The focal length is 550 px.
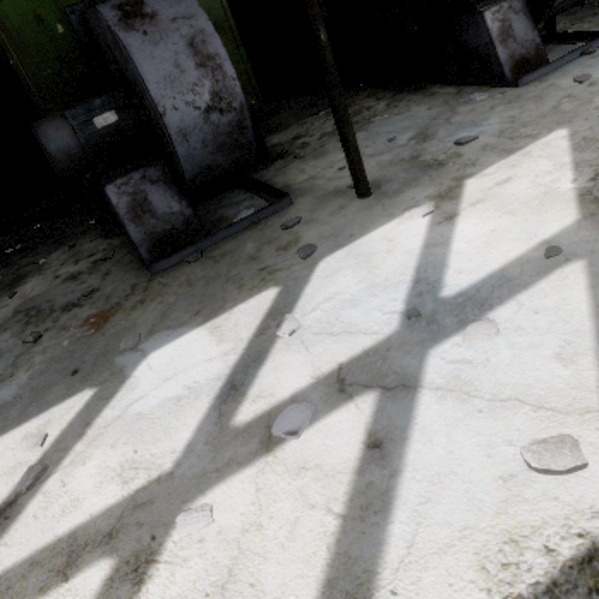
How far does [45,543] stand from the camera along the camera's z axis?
2.43 metres

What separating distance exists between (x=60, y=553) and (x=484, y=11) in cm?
569

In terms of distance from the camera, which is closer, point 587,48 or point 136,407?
point 136,407

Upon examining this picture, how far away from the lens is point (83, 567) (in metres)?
2.25

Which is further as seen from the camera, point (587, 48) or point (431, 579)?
point (587, 48)

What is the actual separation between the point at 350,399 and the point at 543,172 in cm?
232

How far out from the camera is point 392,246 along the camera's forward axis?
11.8 ft

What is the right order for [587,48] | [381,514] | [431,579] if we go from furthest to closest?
[587,48]
[381,514]
[431,579]

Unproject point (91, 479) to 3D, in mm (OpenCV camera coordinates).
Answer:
(-1002, 866, 2675)

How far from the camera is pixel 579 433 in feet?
6.58

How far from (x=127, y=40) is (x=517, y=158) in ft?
9.69

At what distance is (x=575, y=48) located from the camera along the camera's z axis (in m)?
5.55

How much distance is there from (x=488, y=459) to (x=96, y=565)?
63.0 inches

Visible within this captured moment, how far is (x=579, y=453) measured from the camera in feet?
6.24

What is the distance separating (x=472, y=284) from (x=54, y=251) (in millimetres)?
4694

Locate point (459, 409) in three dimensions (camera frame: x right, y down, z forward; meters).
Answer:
(0.66, 0.45, 2.28)

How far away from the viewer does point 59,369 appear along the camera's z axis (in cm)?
370

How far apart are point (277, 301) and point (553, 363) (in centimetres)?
172

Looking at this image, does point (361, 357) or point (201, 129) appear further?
point (201, 129)

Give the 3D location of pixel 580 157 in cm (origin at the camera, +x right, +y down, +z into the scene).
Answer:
(195, -99, 377)

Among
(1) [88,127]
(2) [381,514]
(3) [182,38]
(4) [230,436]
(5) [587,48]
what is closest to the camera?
(2) [381,514]

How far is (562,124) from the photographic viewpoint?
14.2ft

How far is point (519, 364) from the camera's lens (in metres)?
2.38
